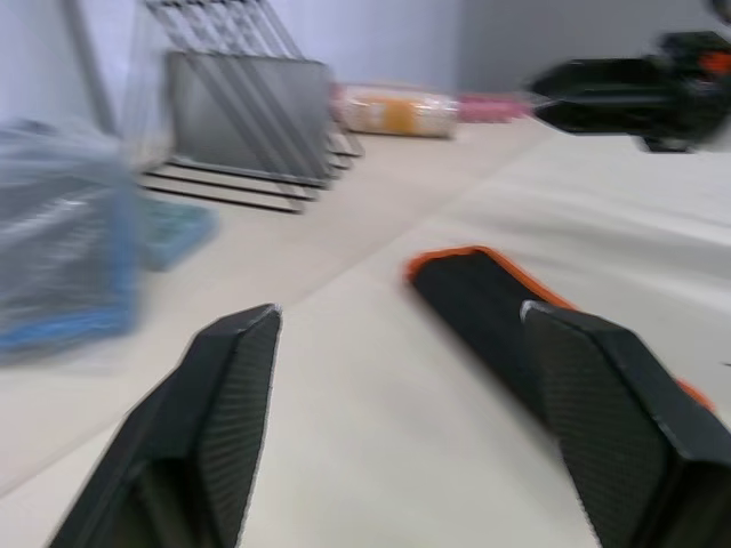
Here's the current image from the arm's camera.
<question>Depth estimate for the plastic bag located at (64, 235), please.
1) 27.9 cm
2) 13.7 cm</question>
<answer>1</answer>
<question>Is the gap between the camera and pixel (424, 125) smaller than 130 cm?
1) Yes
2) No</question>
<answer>1</answer>
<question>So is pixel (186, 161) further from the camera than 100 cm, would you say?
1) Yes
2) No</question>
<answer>2</answer>
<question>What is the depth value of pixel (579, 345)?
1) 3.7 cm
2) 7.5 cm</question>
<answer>2</answer>
